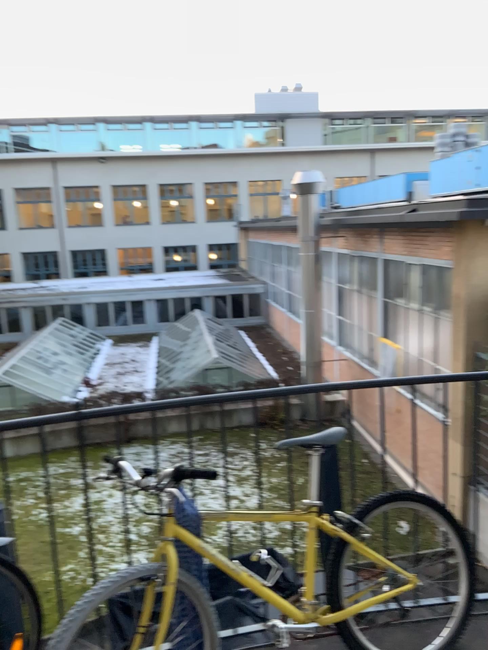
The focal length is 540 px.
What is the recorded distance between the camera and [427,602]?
7.04 ft

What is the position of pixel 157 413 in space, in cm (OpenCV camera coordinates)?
(-31, 35, 196)

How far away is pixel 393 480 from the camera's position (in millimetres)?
2146

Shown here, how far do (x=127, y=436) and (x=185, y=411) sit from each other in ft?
0.74

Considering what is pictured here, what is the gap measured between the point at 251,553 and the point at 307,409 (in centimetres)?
56

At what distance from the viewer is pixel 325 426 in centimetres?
211

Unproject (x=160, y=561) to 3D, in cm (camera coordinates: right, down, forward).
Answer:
(-27, 79, 176)

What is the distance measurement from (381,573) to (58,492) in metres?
1.20

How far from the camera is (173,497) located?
179 cm

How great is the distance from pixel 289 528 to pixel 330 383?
55cm

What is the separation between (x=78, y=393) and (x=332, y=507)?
3.37 feet

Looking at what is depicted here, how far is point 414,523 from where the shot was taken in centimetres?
214

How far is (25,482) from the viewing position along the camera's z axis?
1.88 metres

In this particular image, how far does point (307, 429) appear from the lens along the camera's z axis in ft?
6.89

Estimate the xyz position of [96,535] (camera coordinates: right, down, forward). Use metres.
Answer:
(-0.53, 0.79, 1.97)

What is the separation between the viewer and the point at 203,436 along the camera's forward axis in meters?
2.02

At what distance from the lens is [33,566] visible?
1896mm
